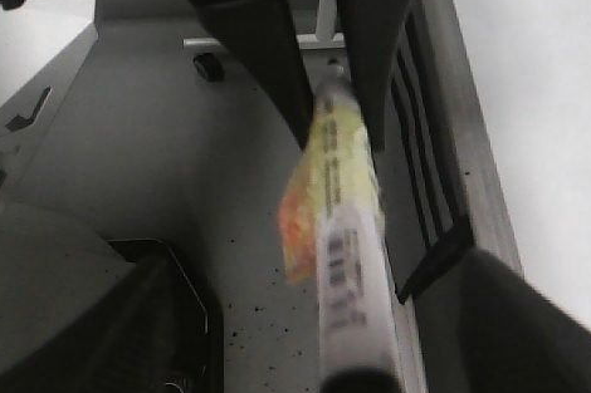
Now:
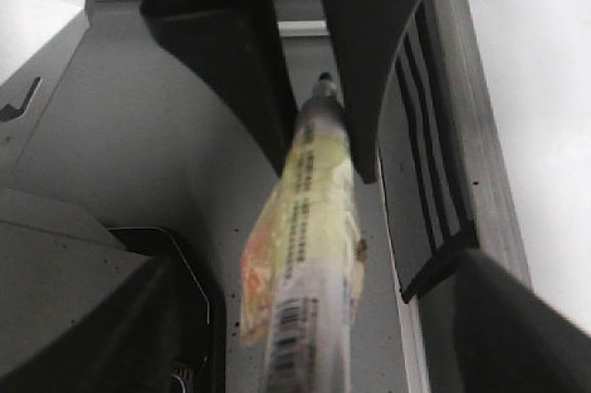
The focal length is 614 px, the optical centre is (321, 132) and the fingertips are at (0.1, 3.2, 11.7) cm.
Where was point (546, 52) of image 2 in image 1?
[527, 48]
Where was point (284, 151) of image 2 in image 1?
[308, 123]
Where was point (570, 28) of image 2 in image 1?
[548, 26]
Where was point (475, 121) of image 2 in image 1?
[465, 114]
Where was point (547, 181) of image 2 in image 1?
[532, 169]
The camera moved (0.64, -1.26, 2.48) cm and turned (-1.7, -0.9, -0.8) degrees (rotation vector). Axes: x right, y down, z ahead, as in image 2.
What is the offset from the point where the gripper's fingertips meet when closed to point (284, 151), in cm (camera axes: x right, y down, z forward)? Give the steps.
In image 1: (308, 123)
Lens distortion: small
With the camera's turn undone = (308, 123) rotated by (1.7, 0.9, 0.8) degrees = (318, 105)
Parallax in y = 105 - 151 = -46 px
Pixels from centre = 105 - 132 = -27 px
Depth = (focal length × move down - pixels from centre × move ahead) / parallax = (614 × (-1.26) - (-27) × 2.48) / (-46) = (-773.64 - (-66.96)) / (-46) = -706.68 / (-46) = 15.4 cm
Right of the camera = (x - centre x) × depth / focal length = (284 - 321) × 15.4 / 614 = -0.9 cm
Down from the camera = (y - centre y) × depth / focal length = (151 - 132) × 15.4 / 614 = 0.5 cm
From the fingertips = (right, down, depth) - fingertips = (-0.9, 0.5, 15.4) - (0.1, 3.2, 11.7) = (-1.0, -2.7, 3.7) cm
Would the fingertips close on that exact spot? no
